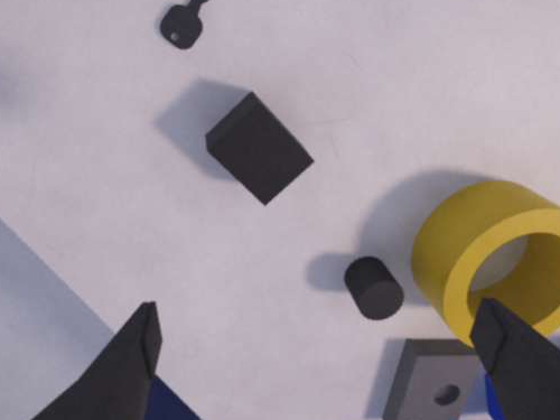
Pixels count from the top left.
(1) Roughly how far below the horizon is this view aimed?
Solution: approximately 63°
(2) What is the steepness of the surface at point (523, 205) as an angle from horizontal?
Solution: approximately 89°
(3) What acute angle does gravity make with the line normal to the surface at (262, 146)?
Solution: approximately 0°
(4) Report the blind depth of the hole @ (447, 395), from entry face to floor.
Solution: approximately 8 millimetres
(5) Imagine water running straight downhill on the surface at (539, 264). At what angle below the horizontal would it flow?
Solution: approximately 90°
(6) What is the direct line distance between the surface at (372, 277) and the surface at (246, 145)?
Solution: approximately 126 millimetres
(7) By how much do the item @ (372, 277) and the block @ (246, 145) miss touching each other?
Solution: approximately 90 millimetres
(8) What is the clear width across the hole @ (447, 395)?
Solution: approximately 22 millimetres
